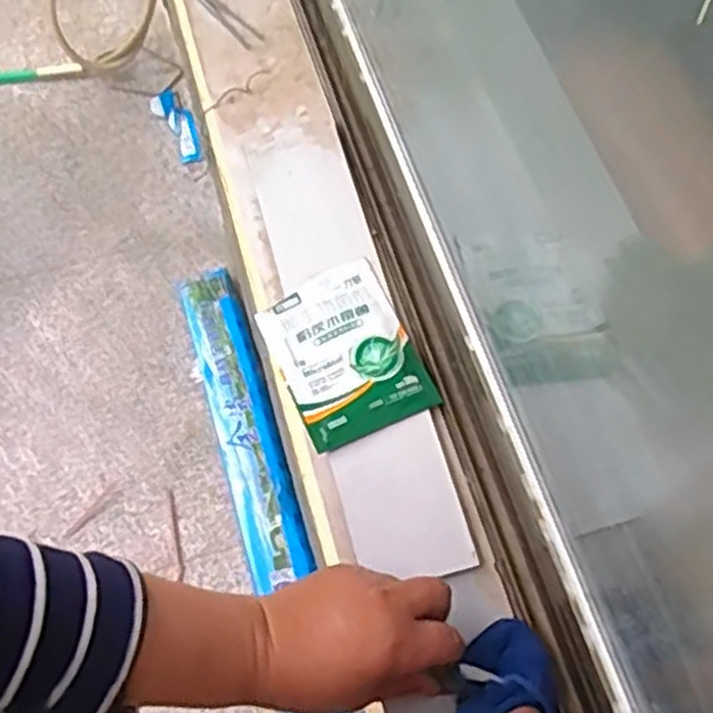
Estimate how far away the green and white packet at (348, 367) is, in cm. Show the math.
Edge pixels: (311, 278), (382, 429)
Physical size ≈ 12.5 cm
Size in the image = sqrt((382 - 311)^2 + (429 - 278)^2) = 167 px
Focal length ≈ 800 px
Distance = focal length * physical size / size in the image = 800 * 12.5 / 167 = 59.9 cm
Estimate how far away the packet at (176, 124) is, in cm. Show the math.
Edge pixels: (160, 92), (200, 161)
Physical size ≈ 17.0 cm
Size in the image = sqrt((200 - 160)^2 + (161 - 92)^2) = 80 px
Distance = focal length * physical size / size in the image = 800 * 17.0 / 80 = 170.0 cm
